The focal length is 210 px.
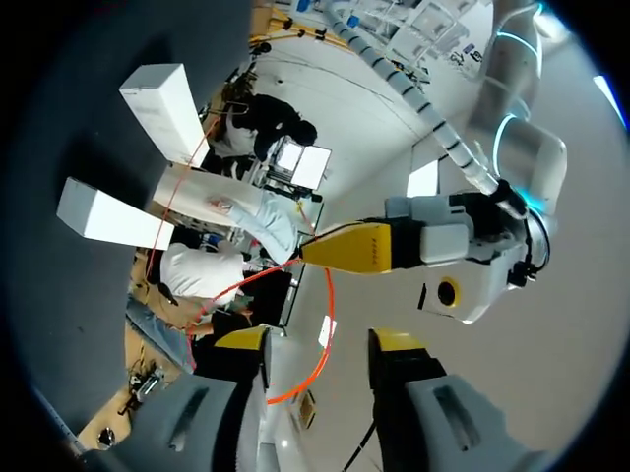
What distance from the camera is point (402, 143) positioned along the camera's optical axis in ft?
9.45

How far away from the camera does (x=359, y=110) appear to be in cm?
246.7

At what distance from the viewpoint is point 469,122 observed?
1676 mm

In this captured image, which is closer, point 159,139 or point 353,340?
point 159,139

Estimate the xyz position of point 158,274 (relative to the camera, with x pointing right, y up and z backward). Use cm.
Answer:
(-111.8, -24.0, -110.7)

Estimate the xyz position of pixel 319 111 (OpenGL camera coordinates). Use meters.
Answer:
(-0.011, 1.937, -2.695)

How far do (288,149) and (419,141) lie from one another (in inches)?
78.02

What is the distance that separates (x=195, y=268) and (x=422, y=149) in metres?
3.12

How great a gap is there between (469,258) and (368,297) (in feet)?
9.37

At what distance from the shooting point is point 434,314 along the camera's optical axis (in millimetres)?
1603

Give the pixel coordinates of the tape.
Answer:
[325, 333]

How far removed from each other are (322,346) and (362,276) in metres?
1.64

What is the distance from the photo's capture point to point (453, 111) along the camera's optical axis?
1.85 meters

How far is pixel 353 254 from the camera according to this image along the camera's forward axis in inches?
4.29

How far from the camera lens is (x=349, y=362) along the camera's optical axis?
101.69 inches

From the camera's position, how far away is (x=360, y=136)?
3041 mm

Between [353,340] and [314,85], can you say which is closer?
[314,85]

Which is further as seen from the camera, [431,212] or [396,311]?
[396,311]
